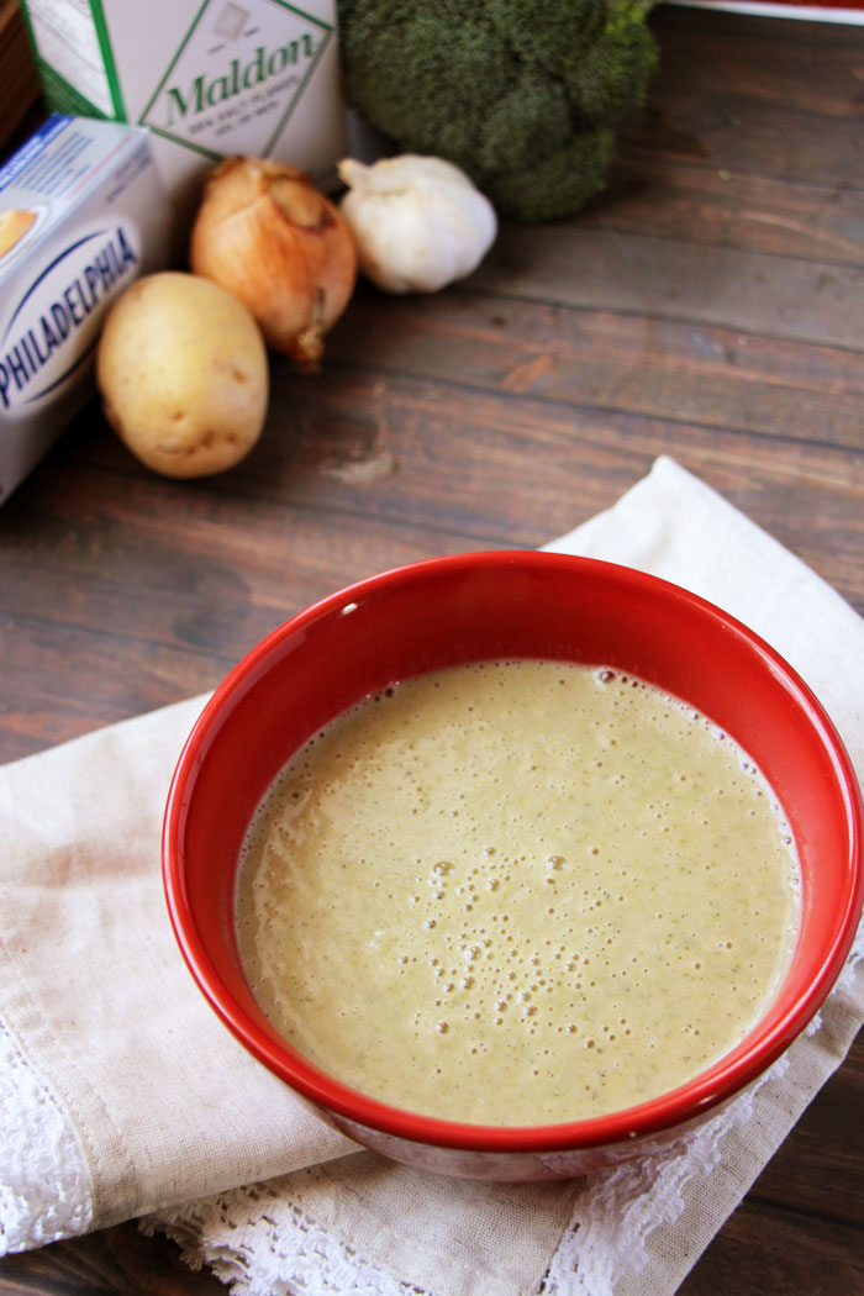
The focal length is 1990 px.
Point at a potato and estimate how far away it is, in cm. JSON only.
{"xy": [184, 374], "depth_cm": 64.2}
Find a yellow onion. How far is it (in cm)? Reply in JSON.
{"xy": [275, 251], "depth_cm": 67.0}
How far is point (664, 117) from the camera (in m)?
0.767
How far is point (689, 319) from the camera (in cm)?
71.0
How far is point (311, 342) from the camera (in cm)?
68.3
